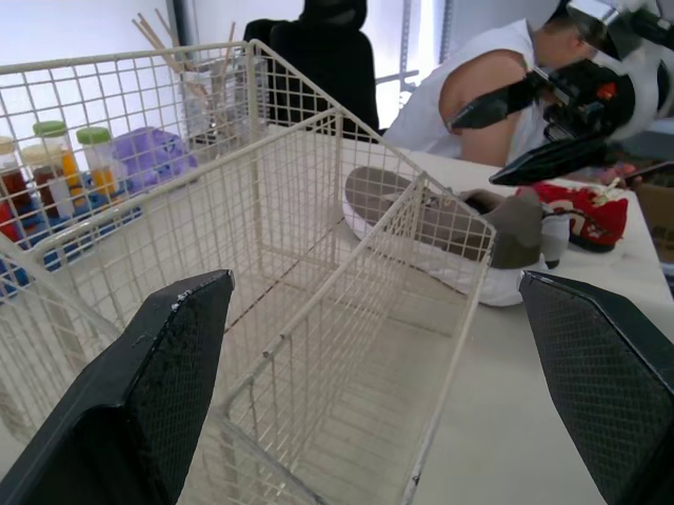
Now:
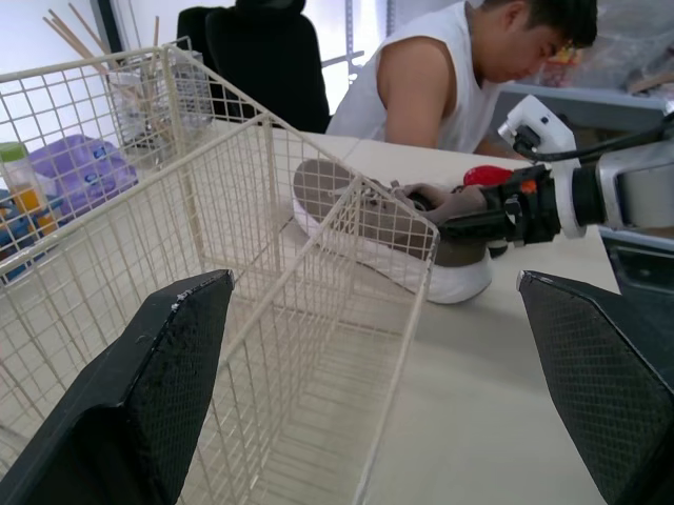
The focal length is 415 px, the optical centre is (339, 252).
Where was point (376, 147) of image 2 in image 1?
[430, 159]
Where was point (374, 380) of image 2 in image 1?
[423, 375]
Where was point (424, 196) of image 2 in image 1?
[481, 201]
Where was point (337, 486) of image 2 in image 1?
[385, 471]
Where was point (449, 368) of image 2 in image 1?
[500, 371]
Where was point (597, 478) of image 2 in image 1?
on the gripper
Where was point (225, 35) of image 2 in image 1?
[288, 46]
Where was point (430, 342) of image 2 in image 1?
[481, 345]
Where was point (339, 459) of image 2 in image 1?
[387, 445]
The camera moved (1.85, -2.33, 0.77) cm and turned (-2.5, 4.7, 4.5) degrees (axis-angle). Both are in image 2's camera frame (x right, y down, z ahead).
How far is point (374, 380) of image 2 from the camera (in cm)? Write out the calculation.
In image 1: (423, 375)
Lens distortion: small
With the camera's turn undone = (423, 375) rotated by (2.5, -4.7, -4.5) degrees = (396, 349)
Shift in y = 349 - 380 = -31 px
Pixels from centre = 349 - 252 = 97 px
Depth = (focal length × move down - pixels from centre × move ahead) / shift = (415 × (-2.33) - 97 × 0.77) / (-31) = (-966.95 - 74.69) / (-31) = -1041.64 / (-31) = 33.6 cm
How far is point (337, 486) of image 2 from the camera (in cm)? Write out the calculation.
In image 1: (385, 471)
Lens distortion: small
With the camera's turn undone = (385, 471) rotated by (2.5, -4.7, -4.5) degrees = (366, 444)
Shift in y = 444 - 486 = -42 px
Pixels from centre = 444 - 252 = 192 px
Depth = (focal length × move down - pixels from centre × move ahead) / shift = (415 × (-2.33) - 192 × 0.77) / (-42) = (-966.95 - 147.84) / (-42) = -1114.79 / (-42) = 26.5 cm
